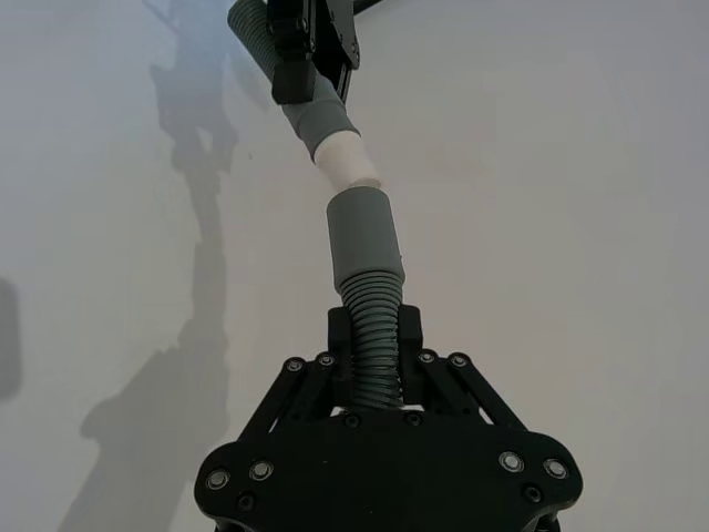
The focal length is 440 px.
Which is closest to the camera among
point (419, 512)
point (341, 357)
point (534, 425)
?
point (419, 512)

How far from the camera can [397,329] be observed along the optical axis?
16.3cm

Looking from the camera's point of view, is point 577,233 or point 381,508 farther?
point 577,233

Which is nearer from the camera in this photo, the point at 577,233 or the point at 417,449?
the point at 417,449

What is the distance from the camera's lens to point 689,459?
1.211 ft

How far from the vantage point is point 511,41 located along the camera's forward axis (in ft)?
1.846

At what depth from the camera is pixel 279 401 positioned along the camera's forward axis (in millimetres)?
139

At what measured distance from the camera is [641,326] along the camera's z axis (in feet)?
1.378

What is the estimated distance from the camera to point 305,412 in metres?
0.133

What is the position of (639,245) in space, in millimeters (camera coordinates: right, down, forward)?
(295, -21, 450)

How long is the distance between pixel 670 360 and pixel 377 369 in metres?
0.376

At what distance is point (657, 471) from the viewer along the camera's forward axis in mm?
372

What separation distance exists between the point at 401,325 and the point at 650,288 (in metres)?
0.386

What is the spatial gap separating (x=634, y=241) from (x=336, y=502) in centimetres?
46.8

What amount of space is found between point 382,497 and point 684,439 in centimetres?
40.0

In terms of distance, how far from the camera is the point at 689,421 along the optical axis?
1.239 ft

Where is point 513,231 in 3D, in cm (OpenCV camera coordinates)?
(17.7, -3.9, 49.0)

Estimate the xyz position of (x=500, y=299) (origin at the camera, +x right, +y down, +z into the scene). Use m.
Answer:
(0.156, 0.037, 0.474)

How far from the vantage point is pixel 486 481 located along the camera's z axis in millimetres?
105

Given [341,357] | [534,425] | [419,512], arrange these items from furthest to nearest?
1. [534,425]
2. [341,357]
3. [419,512]

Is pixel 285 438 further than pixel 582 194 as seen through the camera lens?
No

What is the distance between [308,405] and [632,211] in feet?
1.524

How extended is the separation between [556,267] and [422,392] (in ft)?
1.246
